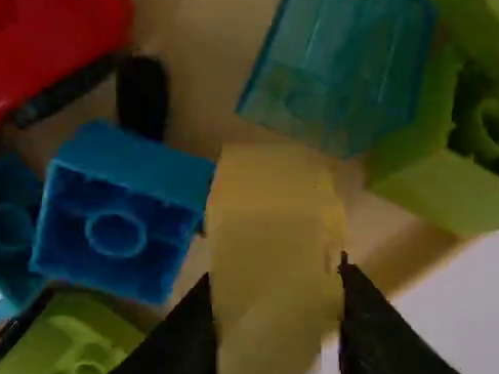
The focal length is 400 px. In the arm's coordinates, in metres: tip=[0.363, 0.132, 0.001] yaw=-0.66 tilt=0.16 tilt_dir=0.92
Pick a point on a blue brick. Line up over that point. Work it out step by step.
Blue brick: at (118, 211)
Going straight down, the gripper lands at: (282, 289)
Offset right in the picture ≈ -0.036 m
Offset up in the picture ≈ 0.022 m
Picture right, in the arm's axes = (cos(yaw), sin(yaw)) = (cos(-0.66), sin(-0.66)) = (0.790, -0.613)
Picture up, in the arm's axes = (-sin(yaw), cos(yaw)) = (0.613, 0.790)
Move = offset right × picture right + offset up × picture up = -0.036 × (0.790, -0.613) + 0.022 × (0.613, 0.790) = (-0.015, 0.039) m
Target = tip + move = (0.363, 0.132) + (-0.015, 0.039) = (0.348, 0.171) m
Distance to move = √((-0.015)² + 0.039²) = 0.042 m
Lined up before the move (within 0.02 m)? 0.042 ≥ 0.02, so no
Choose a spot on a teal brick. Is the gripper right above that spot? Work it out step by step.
Teal brick: at (337, 48)
Going straight down, the gripper lands at: (282, 289)
Offset right in the picture ≈ 0.011 m
Offset up in the picture ≈ 0.056 m
Picture right, in the arm's axes = (cos(yaw), sin(yaw)) = (cos(-0.66), sin(-0.66)) = (0.790, -0.613)
Picture up, in the arm's axes = (-sin(yaw), cos(yaw)) = (0.613, 0.790)
Move = offset right × picture right + offset up × picture up = 0.011 × (0.790, -0.613) + 0.056 × (0.613, 0.790) = (0.043, 0.037) m
Target = tip + move = (0.363, 0.132) + (0.043, 0.037) = (0.406, 0.169) m
Distance to move = √(0.043² + 0.037²) = 0.057 m
Lined up (within 0.02 m)? 0.057 ≥ 0.02, so no
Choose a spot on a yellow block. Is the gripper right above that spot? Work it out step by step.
Yellow block: at (278, 238)
Going straight down, the gripper lands at: (282, 289)
Offset right in the picture ≈ -0.001 m
Offset up in the picture ≈ 0.026 m
Picture right, in the arm's axes = (cos(yaw), sin(yaw)) = (cos(-0.66), sin(-0.66)) = (0.790, -0.613)
Picture up, in the arm's axes = (-sin(yaw), cos(yaw)) = (0.613, 0.790)
Move = offset right × picture right + offset up × picture up = -0.001 × (0.790, -0.613) + 0.026 × (0.613, 0.790) = (0.015, 0.021) m
Target = tip + move = (0.363, 0.132) + (0.015, 0.021) = (0.378, 0.153) m
Distance to move = √(0.015² + 0.021²) = 0.026 m
Lined up (within 0.02 m)? 0.026 ≥ 0.02, so no
